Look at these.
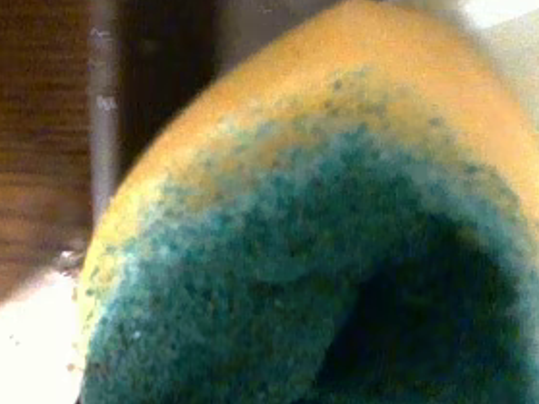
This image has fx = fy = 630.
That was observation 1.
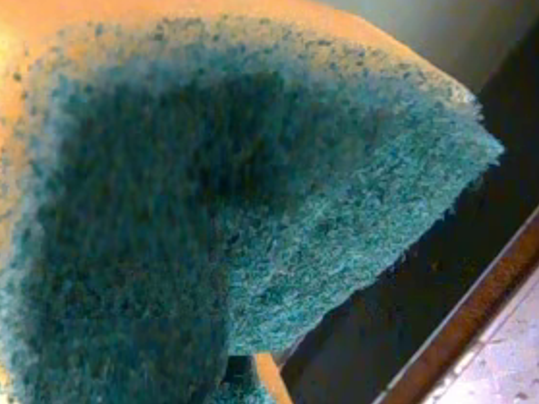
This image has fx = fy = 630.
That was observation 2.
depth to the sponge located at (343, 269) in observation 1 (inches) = 3.3
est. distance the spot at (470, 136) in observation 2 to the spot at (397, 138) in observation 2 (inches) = 0.4
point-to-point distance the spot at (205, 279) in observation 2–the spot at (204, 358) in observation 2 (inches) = 0.4
